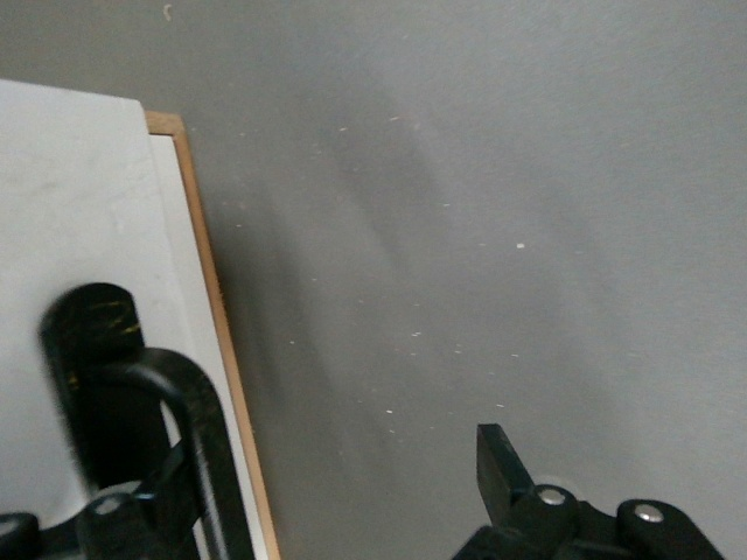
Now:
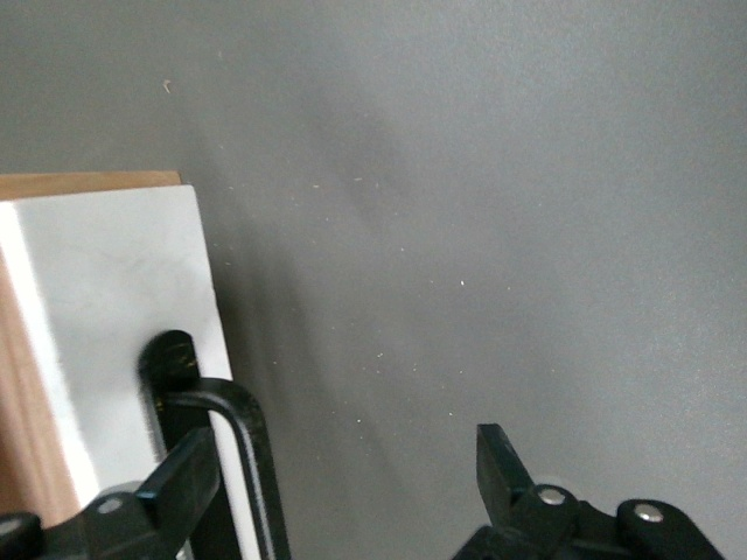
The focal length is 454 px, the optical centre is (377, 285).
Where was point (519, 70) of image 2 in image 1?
out of view
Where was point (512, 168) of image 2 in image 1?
[592, 100]
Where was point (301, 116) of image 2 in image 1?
[326, 42]
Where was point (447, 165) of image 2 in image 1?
[507, 98]
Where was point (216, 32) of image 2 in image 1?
out of view
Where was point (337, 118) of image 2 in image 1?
[371, 43]
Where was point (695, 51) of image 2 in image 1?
out of view
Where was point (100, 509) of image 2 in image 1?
on the gripper
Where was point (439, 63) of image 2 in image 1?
out of view
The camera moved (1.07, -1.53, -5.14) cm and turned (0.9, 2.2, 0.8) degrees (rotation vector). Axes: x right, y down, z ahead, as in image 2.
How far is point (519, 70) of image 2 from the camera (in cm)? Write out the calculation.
Match in image 1: out of view, so can't triangulate
Estimated depth: about 25.1 cm
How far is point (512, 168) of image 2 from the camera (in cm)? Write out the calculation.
Match in image 1: (592, 100)
Lens distortion: small
With the camera's turn undone = (592, 100) rotated by (-0.9, -2.2, -0.8) degrees = (567, 109)
Shift in y = 109 - 168 = -59 px
Pixels from centre = 109 - 285 = -176 px
Depth = (focal length * move down - pixels from centre * move ahead) / shift = (454 * (-1.53) - (-176) * (-5.14)) / (-59) = (-694.62 - 904.64) / (-59) = -1599.26 / (-59) = 27.1 cm
